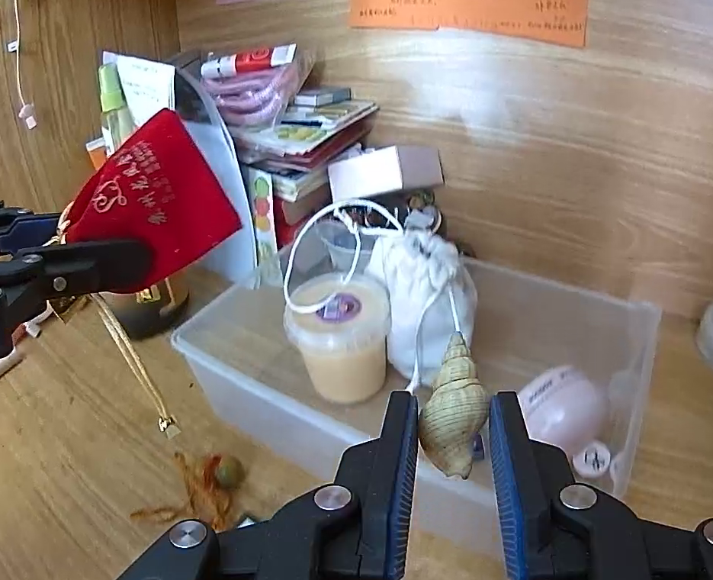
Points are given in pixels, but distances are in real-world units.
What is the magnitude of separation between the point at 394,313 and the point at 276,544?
0.722 feet

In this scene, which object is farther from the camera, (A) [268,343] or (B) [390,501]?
(A) [268,343]

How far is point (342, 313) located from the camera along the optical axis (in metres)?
0.291

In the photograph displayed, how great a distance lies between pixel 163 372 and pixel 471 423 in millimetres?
306

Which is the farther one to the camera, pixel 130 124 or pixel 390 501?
pixel 130 124

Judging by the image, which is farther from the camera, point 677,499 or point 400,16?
point 400,16

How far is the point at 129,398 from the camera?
0.333 meters

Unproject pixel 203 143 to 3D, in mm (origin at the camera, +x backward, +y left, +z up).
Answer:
(-377, 135, 123)

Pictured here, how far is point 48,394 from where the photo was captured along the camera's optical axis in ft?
1.115

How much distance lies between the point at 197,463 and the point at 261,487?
0.049m

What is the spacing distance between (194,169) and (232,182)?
217 mm

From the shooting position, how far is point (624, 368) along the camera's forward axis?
0.276 meters

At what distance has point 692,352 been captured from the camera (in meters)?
0.306

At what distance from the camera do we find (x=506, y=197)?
388 mm

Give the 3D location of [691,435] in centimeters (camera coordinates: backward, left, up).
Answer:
(-24.8, -22.2, -10.1)

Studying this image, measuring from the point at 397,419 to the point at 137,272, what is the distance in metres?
0.116

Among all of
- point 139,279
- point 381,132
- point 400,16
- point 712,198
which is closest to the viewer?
point 139,279

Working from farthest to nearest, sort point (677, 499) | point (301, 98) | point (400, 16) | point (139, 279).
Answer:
point (301, 98) > point (400, 16) > point (677, 499) > point (139, 279)

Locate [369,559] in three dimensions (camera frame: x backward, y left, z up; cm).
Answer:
(-7.0, 0.0, -4.5)

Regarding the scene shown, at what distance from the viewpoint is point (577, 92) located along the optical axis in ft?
1.005

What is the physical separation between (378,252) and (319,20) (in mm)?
253

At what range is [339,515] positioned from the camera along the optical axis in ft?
0.252

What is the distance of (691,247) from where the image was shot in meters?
0.309
